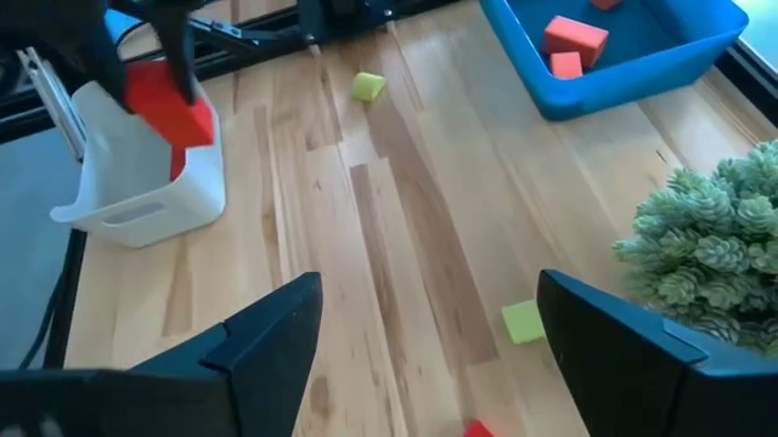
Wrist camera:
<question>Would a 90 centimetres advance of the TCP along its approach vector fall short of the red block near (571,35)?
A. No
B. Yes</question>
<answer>A.</answer>
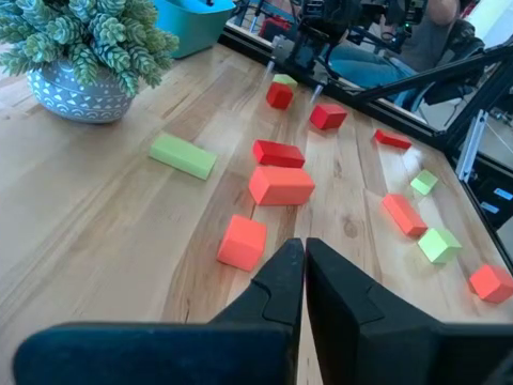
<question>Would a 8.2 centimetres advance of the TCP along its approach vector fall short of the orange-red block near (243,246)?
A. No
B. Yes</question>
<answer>B.</answer>
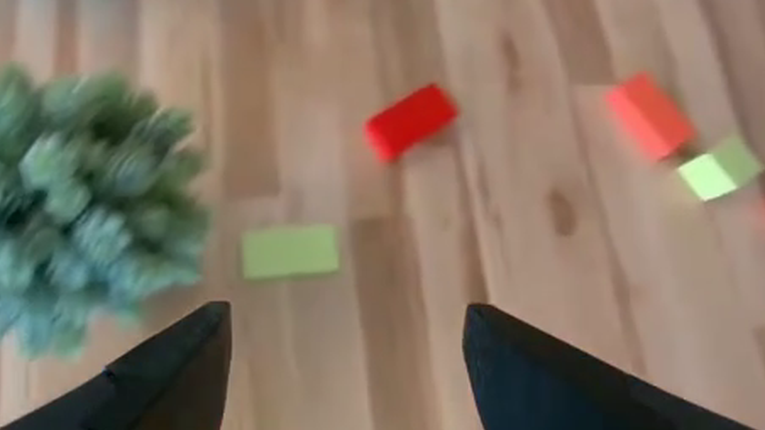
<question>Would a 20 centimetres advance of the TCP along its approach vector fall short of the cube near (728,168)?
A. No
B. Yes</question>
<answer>B.</answer>
